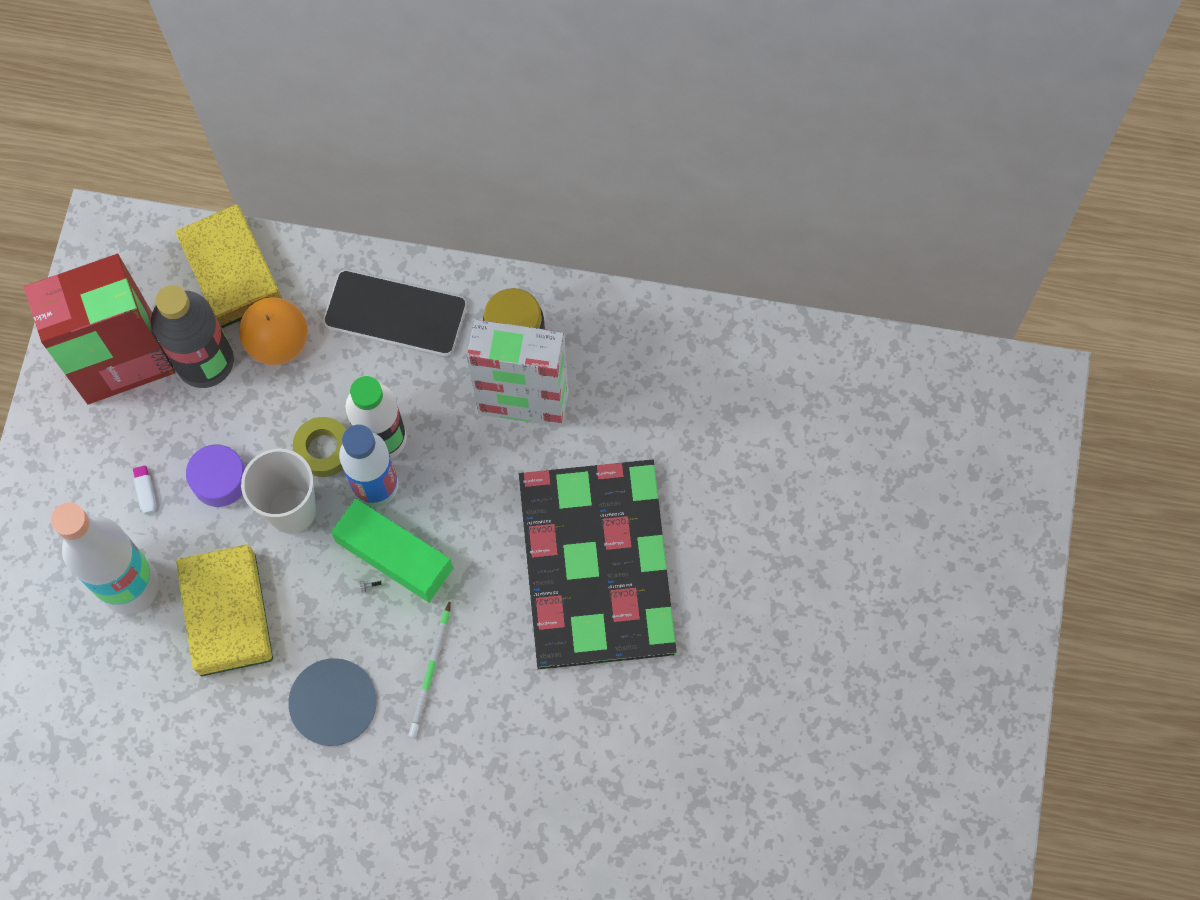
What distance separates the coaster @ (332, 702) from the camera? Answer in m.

About 1.95 m.

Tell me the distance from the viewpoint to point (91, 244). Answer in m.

About 2.11 m.

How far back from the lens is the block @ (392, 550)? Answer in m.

About 1.96 m.

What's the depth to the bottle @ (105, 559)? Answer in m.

About 1.84 m.

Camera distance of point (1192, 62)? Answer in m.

About 3.01 m.

